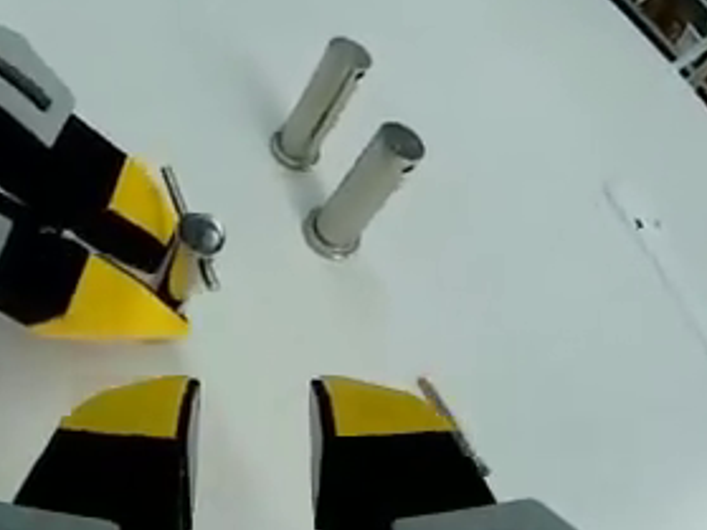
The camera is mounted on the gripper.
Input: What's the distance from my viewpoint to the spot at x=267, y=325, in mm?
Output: That's 200mm.
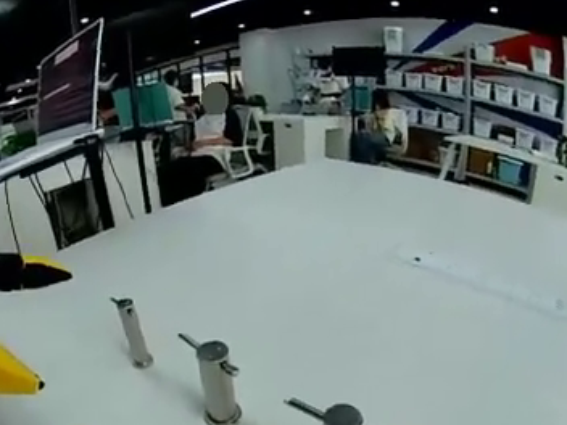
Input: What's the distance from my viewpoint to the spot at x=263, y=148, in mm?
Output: That's 3819mm.
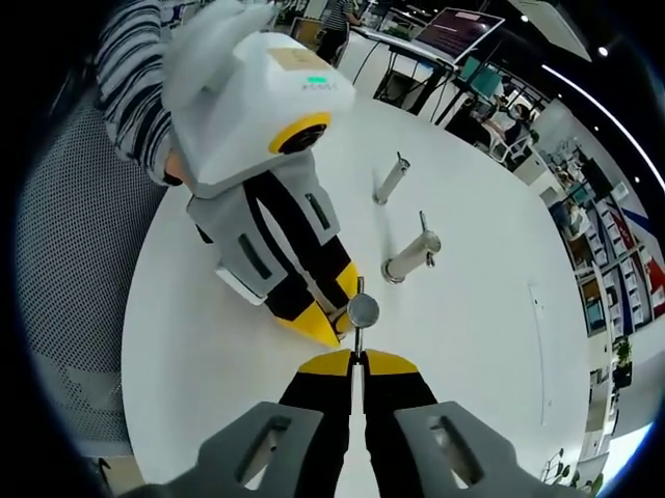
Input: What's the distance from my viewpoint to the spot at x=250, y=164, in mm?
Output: That's 80mm.
